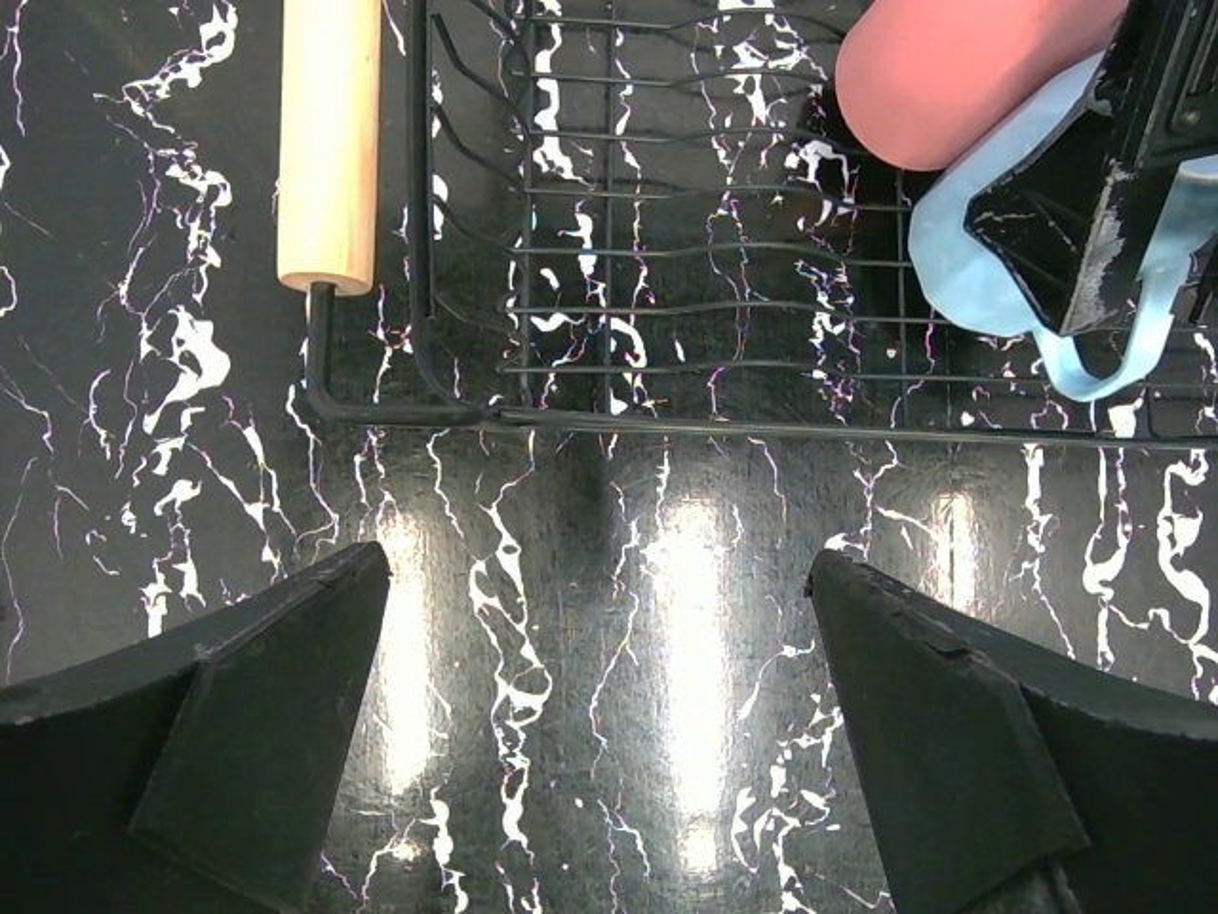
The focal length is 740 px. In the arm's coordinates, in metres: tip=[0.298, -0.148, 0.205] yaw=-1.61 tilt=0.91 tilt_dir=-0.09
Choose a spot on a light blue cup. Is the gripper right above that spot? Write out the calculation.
Light blue cup: pixel (965, 280)
Going straight down, the gripper lands at: (577, 521)
Error right in the picture ~ 0.153 m
Error up in the picture ~ 0.100 m
Picture right, in the arm's axes = (cos(yaw), sin(yaw)) = (cos(-1.61), sin(-1.61)) = (-0.039, -0.999)
Picture up, in the arm's axes = (-sin(yaw), cos(yaw)) = (0.999, -0.039)
Move = error right * picture right + error up * picture up = 0.153 * (-0.039, -0.999) + 0.100 * (0.999, -0.039) = (0.094, -0.157) m
Target = tip + move = (0.298, -0.148) + (0.094, -0.157) = (0.392, -0.305) m
Distance to move = sqrt(0.094**2 + (-0.157)**2) = 0.183 m
Lined up (within 0.02 m)? 0.183 >= 0.02, so no
